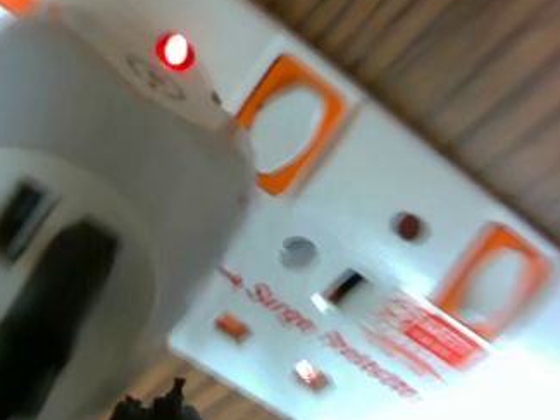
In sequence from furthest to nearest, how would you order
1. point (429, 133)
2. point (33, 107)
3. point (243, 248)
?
point (429, 133) > point (243, 248) > point (33, 107)

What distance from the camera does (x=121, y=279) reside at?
2.74 inches

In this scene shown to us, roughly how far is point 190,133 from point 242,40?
0.03m

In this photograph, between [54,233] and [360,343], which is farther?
[360,343]

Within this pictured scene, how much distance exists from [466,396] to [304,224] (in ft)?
0.19

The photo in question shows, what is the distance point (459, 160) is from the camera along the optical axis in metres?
0.14

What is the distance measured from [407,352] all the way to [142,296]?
7.2 cm

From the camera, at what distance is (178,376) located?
0.516 feet

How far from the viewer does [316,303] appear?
117 mm

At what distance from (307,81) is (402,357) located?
6.3 cm

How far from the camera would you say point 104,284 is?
0.07m

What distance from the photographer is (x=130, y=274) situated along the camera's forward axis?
2.74 inches

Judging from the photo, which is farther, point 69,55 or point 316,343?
point 316,343

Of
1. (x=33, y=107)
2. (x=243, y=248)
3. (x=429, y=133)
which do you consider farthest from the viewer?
(x=429, y=133)

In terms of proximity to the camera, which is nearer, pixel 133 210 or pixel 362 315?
pixel 133 210

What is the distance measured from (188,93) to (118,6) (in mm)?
21

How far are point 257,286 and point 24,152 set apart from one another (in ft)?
0.20

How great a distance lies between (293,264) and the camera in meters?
0.11

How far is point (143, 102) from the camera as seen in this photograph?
0.07 meters

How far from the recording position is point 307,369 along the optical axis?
0.12m

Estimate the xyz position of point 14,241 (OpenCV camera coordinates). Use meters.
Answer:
(-0.034, 0.004, 0.067)

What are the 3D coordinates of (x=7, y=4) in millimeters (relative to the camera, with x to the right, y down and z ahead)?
(-43, -33, 83)

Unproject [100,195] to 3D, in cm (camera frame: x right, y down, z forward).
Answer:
(-2.1, -0.2, 6.5)
